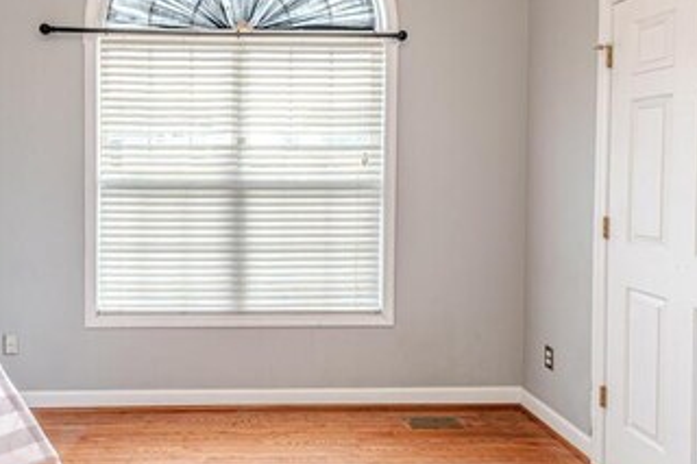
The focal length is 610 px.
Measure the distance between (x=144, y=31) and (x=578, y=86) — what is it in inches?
82.5

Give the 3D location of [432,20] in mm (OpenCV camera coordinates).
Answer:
(416, -1115, 3257)

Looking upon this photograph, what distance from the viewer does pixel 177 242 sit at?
3148 millimetres

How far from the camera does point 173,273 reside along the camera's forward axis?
10.4 feet

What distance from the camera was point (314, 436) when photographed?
9.86ft

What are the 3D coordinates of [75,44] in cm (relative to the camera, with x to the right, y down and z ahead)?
(-140, -96, 287)

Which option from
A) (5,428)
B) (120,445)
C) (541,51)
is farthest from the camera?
(541,51)

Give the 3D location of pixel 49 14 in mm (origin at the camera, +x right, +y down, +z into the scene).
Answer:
(-1531, -1115, 2835)

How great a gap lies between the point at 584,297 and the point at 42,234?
262 centimetres

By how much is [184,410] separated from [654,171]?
94.5 inches

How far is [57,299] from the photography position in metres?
3.00

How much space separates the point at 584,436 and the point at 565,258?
79 cm

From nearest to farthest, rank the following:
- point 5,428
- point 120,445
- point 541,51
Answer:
point 5,428 → point 120,445 → point 541,51

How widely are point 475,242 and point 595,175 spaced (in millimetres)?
743

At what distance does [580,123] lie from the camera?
2.98 metres

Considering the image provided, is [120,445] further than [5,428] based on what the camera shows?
Yes

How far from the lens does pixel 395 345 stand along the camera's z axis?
3410 millimetres

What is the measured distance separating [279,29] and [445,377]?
205cm

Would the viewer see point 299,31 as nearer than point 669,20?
No

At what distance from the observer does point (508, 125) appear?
11.2 feet

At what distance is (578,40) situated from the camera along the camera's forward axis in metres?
2.96

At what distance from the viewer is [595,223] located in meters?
2.91
